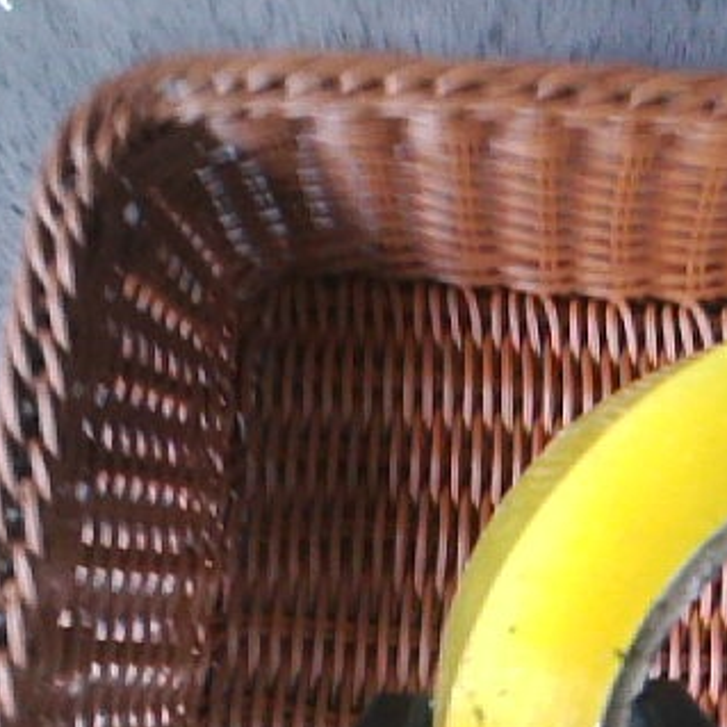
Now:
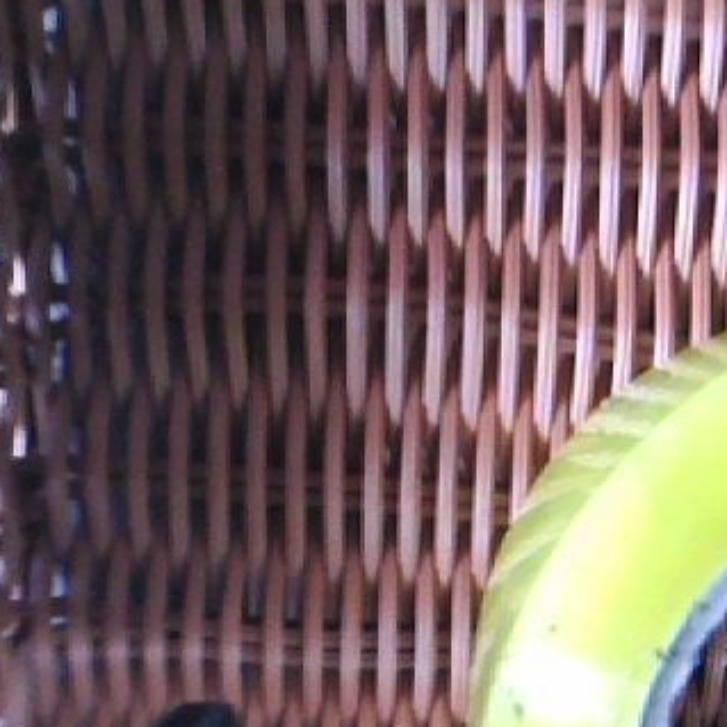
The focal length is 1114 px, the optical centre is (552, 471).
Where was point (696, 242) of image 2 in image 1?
hidden
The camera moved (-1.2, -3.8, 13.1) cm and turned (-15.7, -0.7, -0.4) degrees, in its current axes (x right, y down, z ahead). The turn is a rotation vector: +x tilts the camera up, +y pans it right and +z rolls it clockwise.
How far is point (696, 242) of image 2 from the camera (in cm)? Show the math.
Match in image 1: hidden, so can't triangulate
Estimated depth: about 16.5 cm
